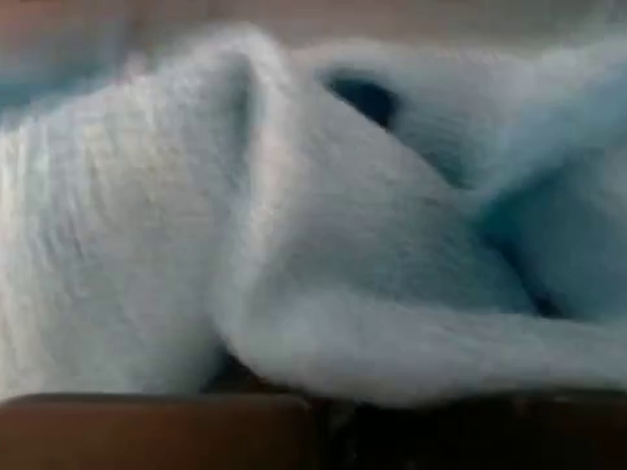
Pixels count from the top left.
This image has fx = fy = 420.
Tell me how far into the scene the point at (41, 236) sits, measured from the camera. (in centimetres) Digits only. 9.6
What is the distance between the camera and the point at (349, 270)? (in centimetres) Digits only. 8.1
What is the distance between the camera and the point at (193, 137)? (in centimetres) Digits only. 9.4
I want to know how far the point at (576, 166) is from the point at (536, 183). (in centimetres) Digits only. 0.8
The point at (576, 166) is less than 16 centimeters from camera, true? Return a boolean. True
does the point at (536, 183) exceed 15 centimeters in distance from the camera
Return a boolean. False
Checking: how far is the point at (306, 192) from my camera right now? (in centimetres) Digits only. 8.2
